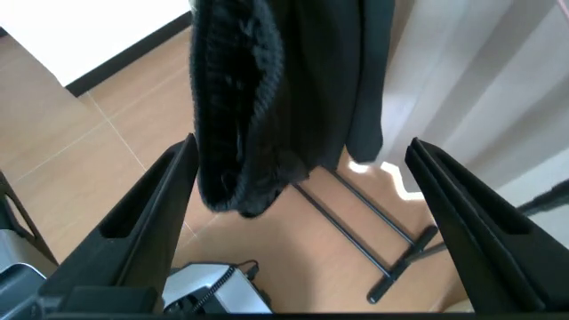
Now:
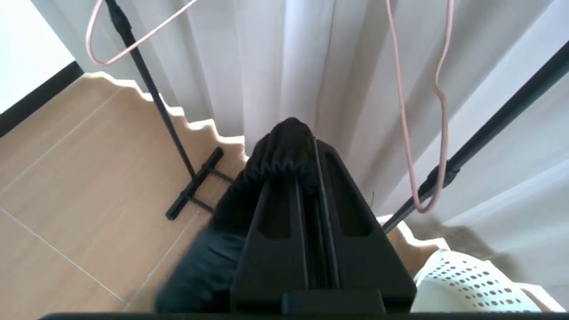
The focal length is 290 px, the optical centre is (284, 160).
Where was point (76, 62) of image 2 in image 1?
[190, 13]
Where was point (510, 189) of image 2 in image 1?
out of view
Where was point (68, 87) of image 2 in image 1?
[179, 35]
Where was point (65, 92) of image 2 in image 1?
[176, 39]
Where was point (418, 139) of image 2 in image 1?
[535, 149]
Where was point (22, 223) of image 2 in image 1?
[127, 145]
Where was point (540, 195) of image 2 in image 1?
out of view
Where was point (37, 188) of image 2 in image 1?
[142, 119]
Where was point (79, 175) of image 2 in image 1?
[176, 115]
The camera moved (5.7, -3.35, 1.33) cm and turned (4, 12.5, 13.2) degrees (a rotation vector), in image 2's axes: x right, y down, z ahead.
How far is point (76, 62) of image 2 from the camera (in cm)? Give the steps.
In image 1: (190, 13)
Lens distortion: small
With the camera's turn undone = (190, 13) rotated by (-4, -12.5, -13.2) degrees = (85, 57)
Parallax in x = 85 - 76 = 9 px, too small to triangulate
Estimated depth ≈ 161.2 cm
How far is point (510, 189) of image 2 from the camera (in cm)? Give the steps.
In image 1: out of view, so can't triangulate
Estimated depth ≈ 74.1 cm
